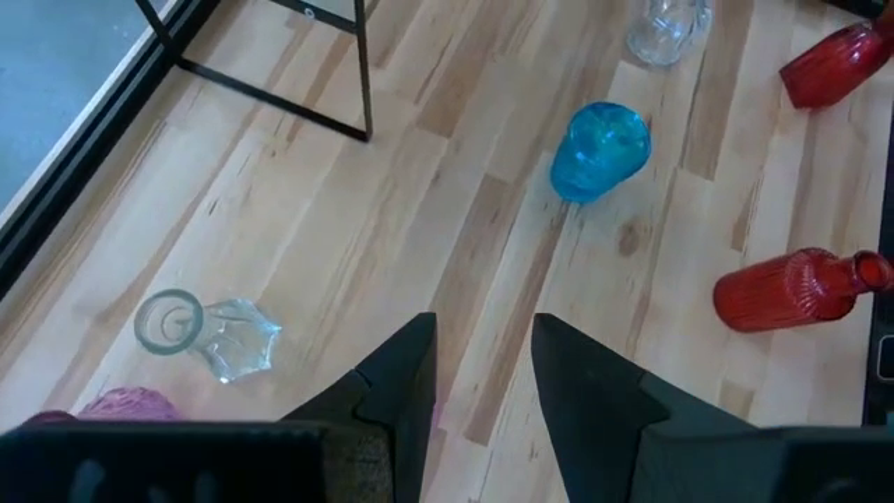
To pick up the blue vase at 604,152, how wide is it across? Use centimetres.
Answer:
Just about 6.7 cm.
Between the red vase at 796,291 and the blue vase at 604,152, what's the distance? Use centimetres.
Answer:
My estimate is 18.0 cm.
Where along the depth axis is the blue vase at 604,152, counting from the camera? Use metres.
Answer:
Roughly 0.365 m.
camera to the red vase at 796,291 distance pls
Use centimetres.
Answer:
That's 34.2 cm.
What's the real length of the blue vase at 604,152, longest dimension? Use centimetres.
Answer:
around 9.8 cm
